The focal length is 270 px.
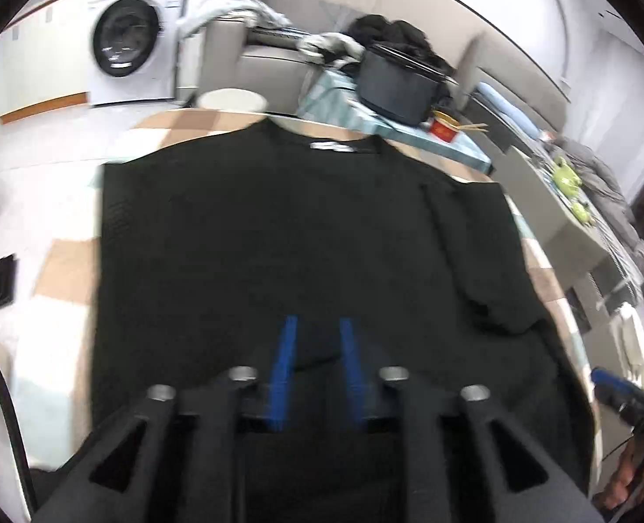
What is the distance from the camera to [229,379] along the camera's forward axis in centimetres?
7.1

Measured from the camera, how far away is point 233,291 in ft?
0.64

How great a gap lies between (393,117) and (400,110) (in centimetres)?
3.9

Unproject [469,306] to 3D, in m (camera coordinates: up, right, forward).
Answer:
(-0.049, 0.156, 0.252)

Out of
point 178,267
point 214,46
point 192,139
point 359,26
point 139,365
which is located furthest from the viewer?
point 359,26

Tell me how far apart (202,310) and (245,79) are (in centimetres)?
149.5

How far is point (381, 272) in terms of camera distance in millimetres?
245

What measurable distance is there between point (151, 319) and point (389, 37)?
1.92 m

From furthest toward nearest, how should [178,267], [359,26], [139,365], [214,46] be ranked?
[359,26] > [214,46] > [178,267] > [139,365]

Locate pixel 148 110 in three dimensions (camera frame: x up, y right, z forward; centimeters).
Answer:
(93.3, -108.1, 122.3)

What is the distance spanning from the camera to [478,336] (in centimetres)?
23.3

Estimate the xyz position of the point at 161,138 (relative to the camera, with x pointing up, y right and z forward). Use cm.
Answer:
(16.9, -22.3, 29.7)

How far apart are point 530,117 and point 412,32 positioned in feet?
4.40

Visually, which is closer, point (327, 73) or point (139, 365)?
point (139, 365)

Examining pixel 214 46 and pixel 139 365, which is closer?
pixel 139 365

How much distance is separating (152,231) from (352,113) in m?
0.81

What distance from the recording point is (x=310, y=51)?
1146 mm

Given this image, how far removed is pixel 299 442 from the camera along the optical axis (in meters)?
0.14

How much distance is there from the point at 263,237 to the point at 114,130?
157.0cm

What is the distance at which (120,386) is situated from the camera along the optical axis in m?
0.12

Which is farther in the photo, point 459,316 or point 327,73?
point 327,73

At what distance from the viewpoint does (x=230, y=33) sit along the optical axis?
3.097ft

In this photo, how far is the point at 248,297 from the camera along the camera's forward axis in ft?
0.64
